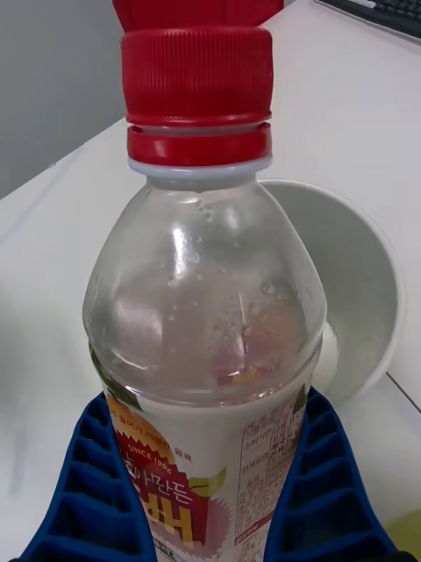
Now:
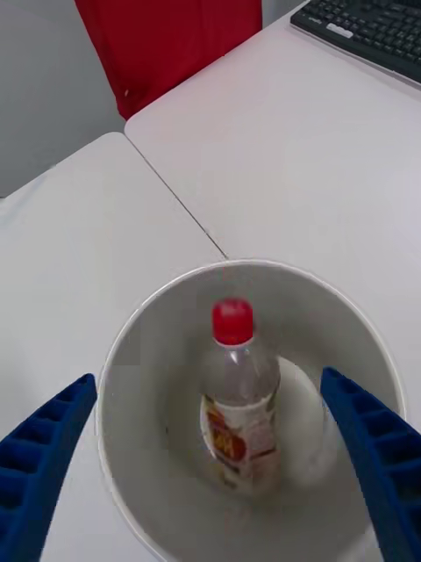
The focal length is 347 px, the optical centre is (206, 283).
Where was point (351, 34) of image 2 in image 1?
[374, 4]
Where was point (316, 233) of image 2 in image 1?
[333, 189]
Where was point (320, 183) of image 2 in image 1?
[338, 145]
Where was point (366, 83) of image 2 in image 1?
[386, 51]
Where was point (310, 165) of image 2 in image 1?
[329, 128]
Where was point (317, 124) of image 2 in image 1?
[337, 91]
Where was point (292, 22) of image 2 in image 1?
out of view
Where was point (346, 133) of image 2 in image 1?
[365, 98]
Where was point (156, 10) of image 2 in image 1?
out of view
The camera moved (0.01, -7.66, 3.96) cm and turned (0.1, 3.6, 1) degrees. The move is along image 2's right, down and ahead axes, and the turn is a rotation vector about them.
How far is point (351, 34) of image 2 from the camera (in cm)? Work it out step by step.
Match in image 1: (374, 4)
Lens distortion: too large to triangulate
Estimated depth: about 65.1 cm
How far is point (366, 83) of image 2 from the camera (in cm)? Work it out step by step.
Match in image 1: (386, 51)
Lens distortion: too large to triangulate
Estimated depth: about 61.5 cm
